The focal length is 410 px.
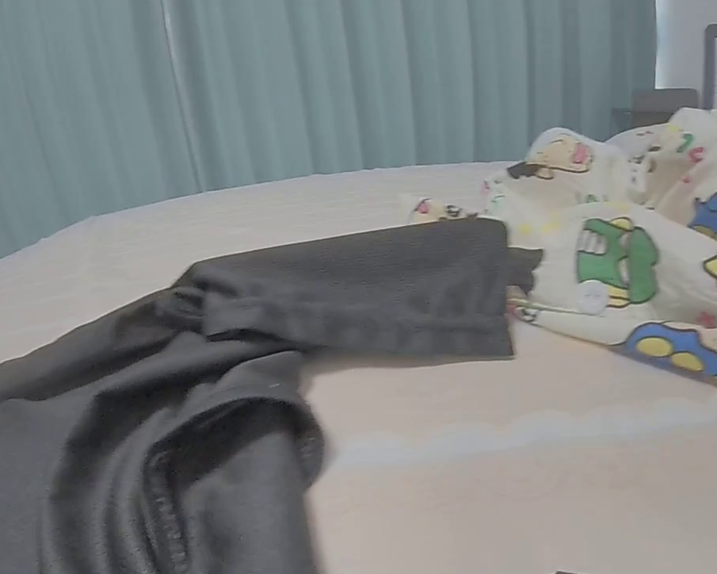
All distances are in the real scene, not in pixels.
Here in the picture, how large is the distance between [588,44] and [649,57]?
0.807ft

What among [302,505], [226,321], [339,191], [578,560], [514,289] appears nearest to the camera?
[578,560]

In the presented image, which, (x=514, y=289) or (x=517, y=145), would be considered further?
(x=517, y=145)

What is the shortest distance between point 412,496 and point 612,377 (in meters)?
0.099

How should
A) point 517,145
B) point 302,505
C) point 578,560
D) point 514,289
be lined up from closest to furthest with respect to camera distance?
point 578,560 → point 302,505 → point 514,289 → point 517,145

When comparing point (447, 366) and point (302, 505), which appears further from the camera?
point (447, 366)

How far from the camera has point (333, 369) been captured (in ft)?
0.553

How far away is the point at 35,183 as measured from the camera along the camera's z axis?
1.493 meters

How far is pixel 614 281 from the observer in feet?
0.599

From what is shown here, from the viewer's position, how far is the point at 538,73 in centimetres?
135.9

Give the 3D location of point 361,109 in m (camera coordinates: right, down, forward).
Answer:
(0.014, -0.611, 1.413)

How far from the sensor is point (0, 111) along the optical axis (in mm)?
1369

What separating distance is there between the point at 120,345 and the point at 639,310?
0.250 m

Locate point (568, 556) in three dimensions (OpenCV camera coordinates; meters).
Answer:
(0.052, 0.062, 0.079)

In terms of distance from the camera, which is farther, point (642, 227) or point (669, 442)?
point (642, 227)

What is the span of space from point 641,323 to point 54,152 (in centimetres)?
196.2

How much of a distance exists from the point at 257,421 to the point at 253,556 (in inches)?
1.79

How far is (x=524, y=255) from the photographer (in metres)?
0.202

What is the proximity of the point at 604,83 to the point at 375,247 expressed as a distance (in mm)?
1667

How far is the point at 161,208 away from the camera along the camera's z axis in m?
0.927

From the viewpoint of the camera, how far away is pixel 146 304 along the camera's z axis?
19.4 centimetres

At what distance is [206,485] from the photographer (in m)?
0.103

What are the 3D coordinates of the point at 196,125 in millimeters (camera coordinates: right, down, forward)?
(-570, -599, 1423)
